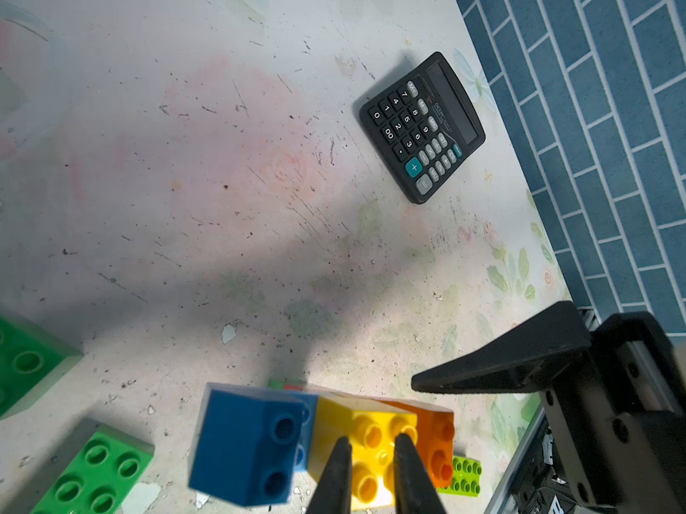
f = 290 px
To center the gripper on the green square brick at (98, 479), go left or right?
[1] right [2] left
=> [2]
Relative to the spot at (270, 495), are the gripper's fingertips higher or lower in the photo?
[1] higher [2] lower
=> [1]
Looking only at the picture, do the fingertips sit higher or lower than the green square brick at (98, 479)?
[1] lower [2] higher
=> [2]
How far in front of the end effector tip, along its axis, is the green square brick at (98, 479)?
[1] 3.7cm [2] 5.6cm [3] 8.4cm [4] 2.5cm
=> [4]
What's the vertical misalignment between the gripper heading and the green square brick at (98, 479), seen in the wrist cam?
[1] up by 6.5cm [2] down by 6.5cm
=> [2]
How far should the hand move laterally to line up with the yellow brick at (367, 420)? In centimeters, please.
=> left by 0.2cm
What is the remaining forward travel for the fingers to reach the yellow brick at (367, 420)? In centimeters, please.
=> 1.0cm
